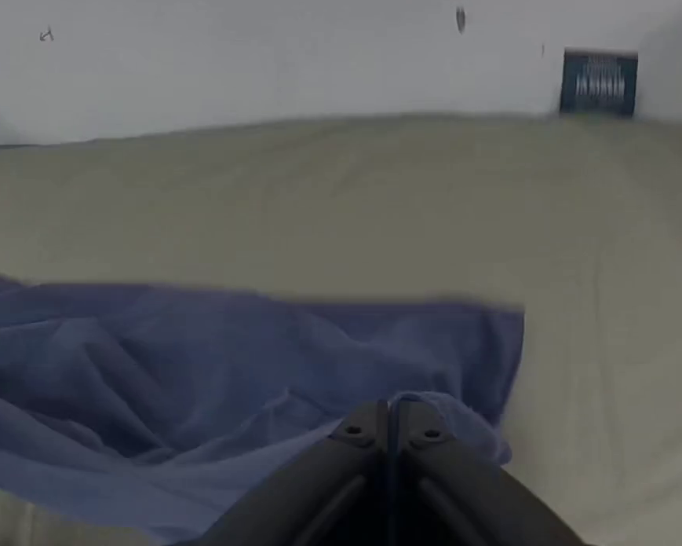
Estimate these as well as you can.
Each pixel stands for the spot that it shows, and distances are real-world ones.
| straight-line distance the point at [495, 185] to the point at [490, 81] | 35.9 centimetres. |
| which farther the point at [653, 318] vs the point at [501, 231] | The point at [501, 231]. |
| true distance the point at [279, 109] to the point at [501, 231] | 59.7 centimetres. |
| farther from camera (the point at [490, 81] vs the point at [495, 185]) | The point at [490, 81]. |
